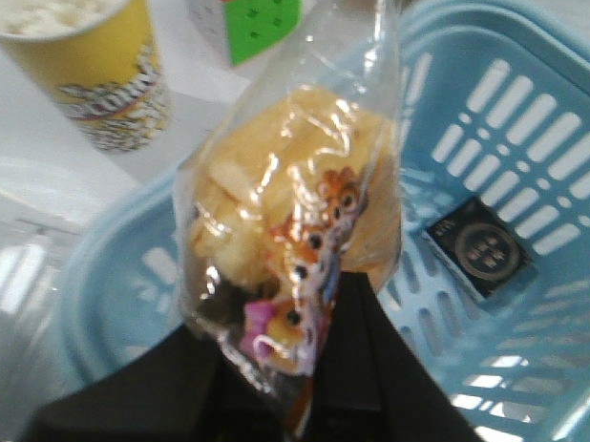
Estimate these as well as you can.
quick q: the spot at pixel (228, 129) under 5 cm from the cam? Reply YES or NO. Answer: NO
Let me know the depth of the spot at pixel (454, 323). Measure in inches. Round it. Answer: approximately 15 in
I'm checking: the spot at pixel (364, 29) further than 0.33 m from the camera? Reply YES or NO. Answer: NO
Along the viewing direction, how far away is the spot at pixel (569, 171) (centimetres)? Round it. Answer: approximately 31 cm
